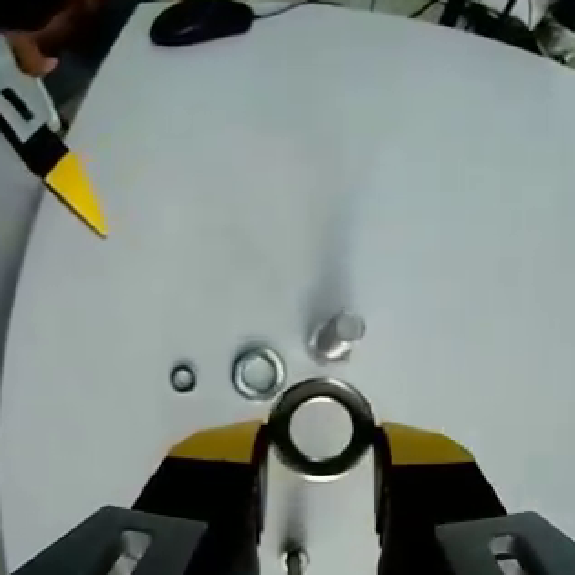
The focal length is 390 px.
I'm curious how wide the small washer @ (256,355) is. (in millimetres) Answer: 35
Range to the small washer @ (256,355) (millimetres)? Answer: 247
